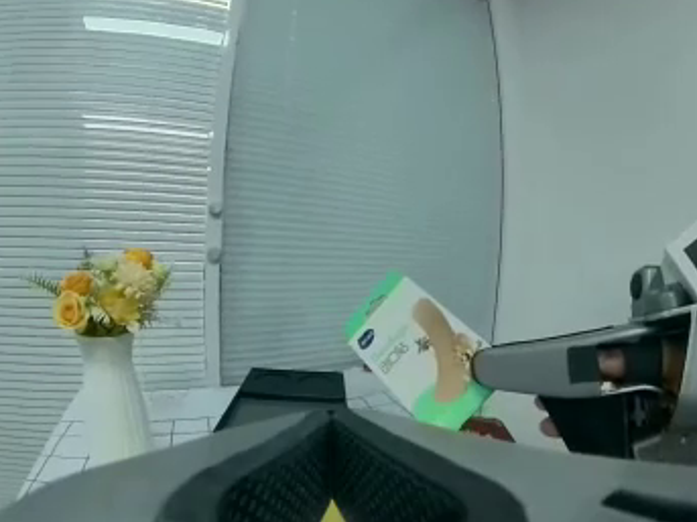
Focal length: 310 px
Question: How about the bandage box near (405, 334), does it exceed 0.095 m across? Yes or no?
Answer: No.

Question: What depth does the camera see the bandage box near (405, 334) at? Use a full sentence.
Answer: The range from the camera to the bandage box near (405, 334) is 0.213 m.

